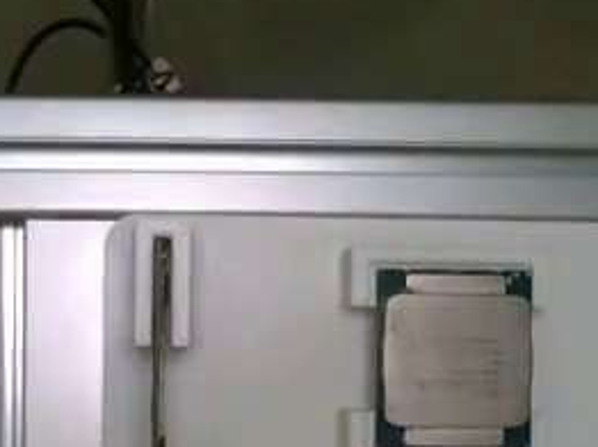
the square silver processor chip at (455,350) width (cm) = 4
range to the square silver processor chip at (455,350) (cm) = 26
